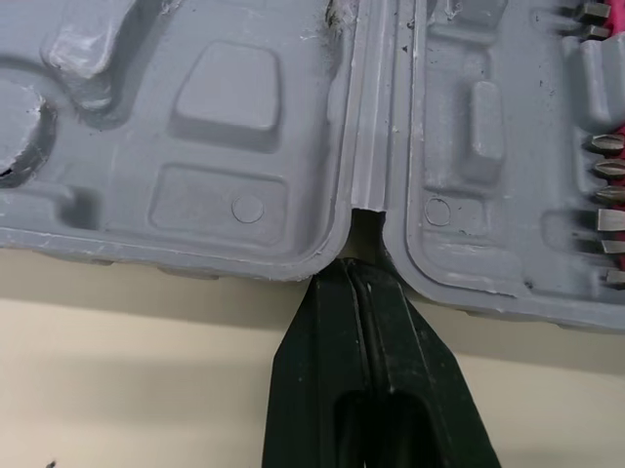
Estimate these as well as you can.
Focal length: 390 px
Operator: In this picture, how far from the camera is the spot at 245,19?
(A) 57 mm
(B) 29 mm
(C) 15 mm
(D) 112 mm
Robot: (D)
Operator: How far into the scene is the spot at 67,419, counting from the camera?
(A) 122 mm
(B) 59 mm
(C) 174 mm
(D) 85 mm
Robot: (D)
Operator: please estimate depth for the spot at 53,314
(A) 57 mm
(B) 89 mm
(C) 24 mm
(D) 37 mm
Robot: (B)
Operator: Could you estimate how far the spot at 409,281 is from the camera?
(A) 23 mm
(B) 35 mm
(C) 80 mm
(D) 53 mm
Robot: (C)
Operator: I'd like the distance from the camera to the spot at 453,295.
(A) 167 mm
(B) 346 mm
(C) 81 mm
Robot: (C)
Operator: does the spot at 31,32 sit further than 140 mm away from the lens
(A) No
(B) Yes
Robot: (A)
